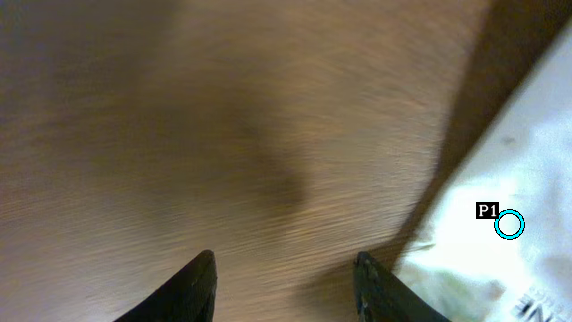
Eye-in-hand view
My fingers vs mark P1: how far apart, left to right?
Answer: 3.8 inches right
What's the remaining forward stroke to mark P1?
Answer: 1.1 inches
